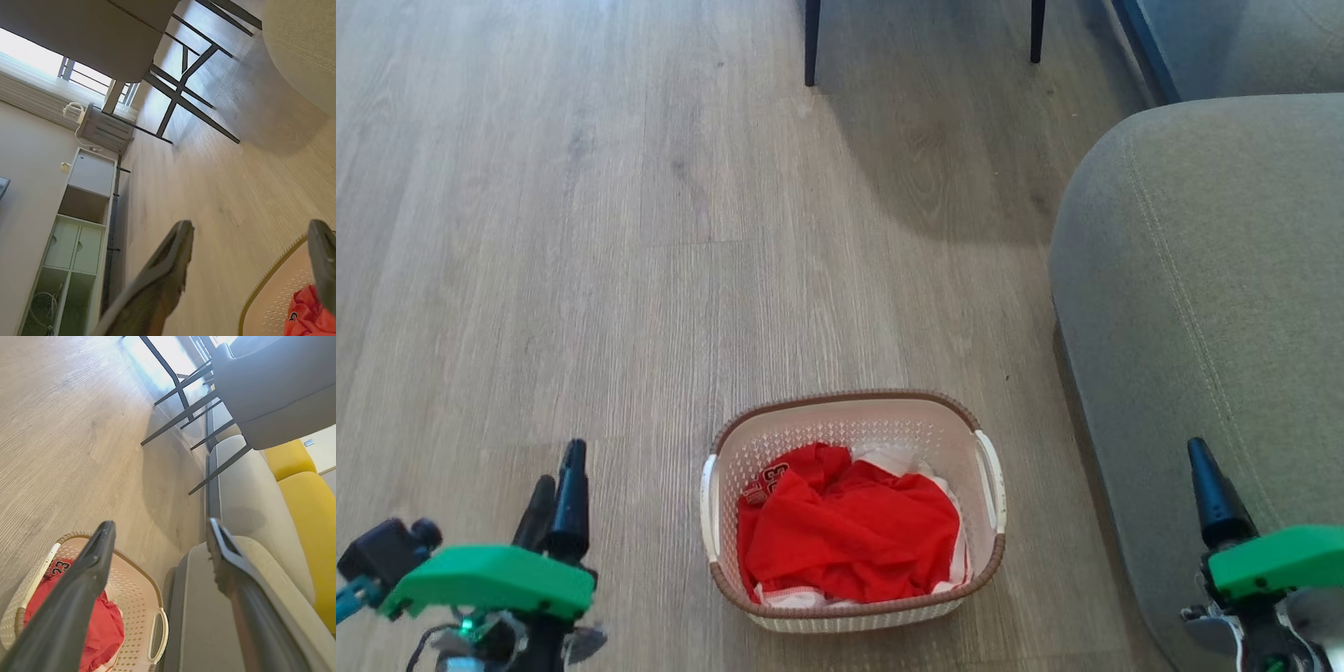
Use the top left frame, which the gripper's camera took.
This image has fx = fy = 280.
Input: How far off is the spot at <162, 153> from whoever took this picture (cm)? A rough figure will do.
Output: 216cm
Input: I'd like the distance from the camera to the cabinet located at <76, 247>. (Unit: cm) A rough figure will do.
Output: 195cm
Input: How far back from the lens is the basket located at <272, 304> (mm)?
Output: 480mm
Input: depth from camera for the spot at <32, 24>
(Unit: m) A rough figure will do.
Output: 0.85m
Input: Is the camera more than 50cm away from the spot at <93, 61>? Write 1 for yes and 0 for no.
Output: 1
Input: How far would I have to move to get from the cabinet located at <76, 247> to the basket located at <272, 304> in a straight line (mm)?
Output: 1658mm
